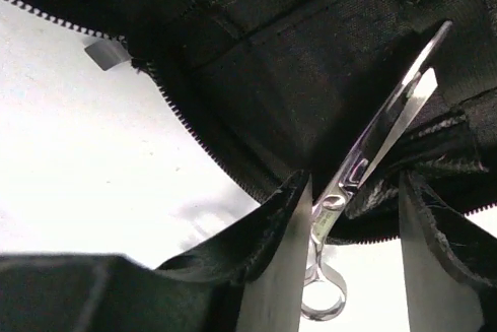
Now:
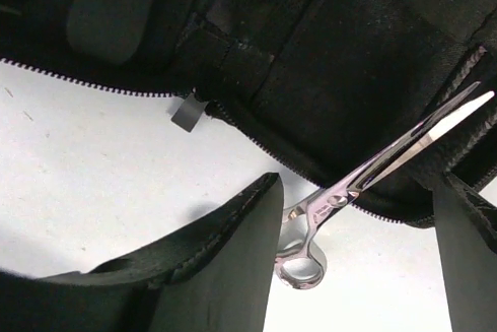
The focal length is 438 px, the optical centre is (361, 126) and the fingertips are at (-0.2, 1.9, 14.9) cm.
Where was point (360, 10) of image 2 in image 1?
[362, 32]
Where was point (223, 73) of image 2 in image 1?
[171, 33]
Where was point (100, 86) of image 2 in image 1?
out of view
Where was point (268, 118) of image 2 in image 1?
[209, 96]
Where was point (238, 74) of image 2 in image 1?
[190, 39]
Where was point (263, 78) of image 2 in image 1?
[218, 53]
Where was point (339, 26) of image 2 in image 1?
[331, 38]
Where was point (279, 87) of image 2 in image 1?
[233, 69]
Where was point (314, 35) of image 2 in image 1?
[300, 34]
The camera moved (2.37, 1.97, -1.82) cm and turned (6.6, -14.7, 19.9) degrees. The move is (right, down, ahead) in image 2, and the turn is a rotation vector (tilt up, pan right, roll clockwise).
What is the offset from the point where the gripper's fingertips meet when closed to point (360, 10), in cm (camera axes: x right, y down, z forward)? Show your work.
In image 1: (362, 32)
Lens distortion: small
Without the rotation = (362, 32) rotated by (-6.6, 14.7, -19.9) degrees = (450, 67)
Parallax in x = 450 − 360 = 90 px
Pixels from centre = 450 − 361 = 89 px
Depth = (focal length × move right − pixels from centre × move ahead) ÷ parallax = (438 × 2.37 − 89 × (-1.82)) ÷ 90 = (1038.06 − (-161.98)) ÷ 90 = 1200.04 ÷ 90 = 13.3 cm
Right of the camera = (x − centre x) × depth ÷ focal length = (360 − 361) × 13.3 ÷ 438 = 0.0 cm
Down from the camera = (y − centre y) × depth ÷ focal length = (10 − 126) × 13.3 ÷ 438 = -3.5 cm
Offset = (right, down, depth) − fingertips = (0.0, -3.5, 13.3) − (-0.2, 1.9, 14.9) = (0.2, -5.4, -1.6) cm
Between the fingers? no
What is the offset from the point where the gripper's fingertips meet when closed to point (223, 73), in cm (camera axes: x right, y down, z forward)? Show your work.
In image 1: (171, 33)
Lens distortion: small
Without the rotation = (171, 33) rotated by (-6.6, 14.7, -19.9) degrees = (283, 135)
Parallax in y = 135 − 73 = 62 px
Pixels from centre = 135 − 126 = 9 px
Depth = (focal length × move down − pixels from centre × move ahead) ÷ parallax = (438 × 1.97 − 9 × (-1.82)) ÷ 62 = (862.86 − (-16.38)) ÷ 62 = 879.24 ÷ 62 = 14.2 cm
Right of the camera = (x − centre x) × depth ÷ focal length = (223 − 361) × 14.2 ÷ 438 = -4.5 cm
Down from the camera = (y − centre y) × depth ÷ focal length = (73 − 126) × 14.2 ÷ 438 = -1.7 cm
Offset = (right, down, depth) − fingertips = (-4.5, -1.7, 14.2) − (-0.2, 1.9, 14.9) = (-4.3, -3.6, -0.7) cm
Between the fingers? no
